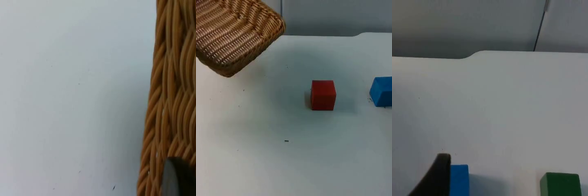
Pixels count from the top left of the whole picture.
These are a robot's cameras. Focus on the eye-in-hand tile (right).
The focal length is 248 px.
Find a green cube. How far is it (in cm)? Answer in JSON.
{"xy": [560, 185], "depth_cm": 37.4}
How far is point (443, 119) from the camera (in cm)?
50.5
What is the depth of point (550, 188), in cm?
37.2
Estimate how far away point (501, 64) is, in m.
0.57
